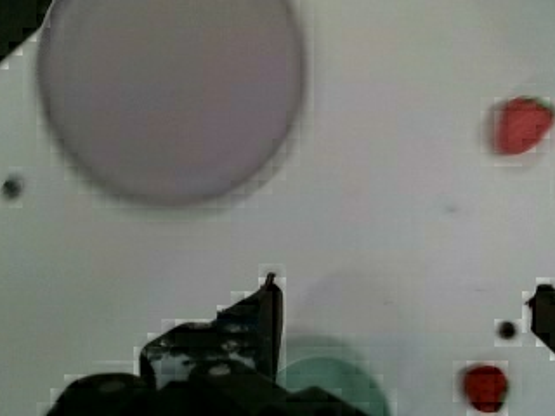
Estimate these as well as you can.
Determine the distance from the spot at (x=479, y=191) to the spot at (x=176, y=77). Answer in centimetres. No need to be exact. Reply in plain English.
29 cm or so.

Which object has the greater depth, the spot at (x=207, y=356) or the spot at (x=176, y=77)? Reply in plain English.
Farther: the spot at (x=176, y=77)

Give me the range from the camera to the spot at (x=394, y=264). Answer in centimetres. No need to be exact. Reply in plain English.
Roughly 50 cm from the viewpoint.

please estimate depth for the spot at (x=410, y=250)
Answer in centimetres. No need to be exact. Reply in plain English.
The spot at (x=410, y=250) sits about 50 cm away.

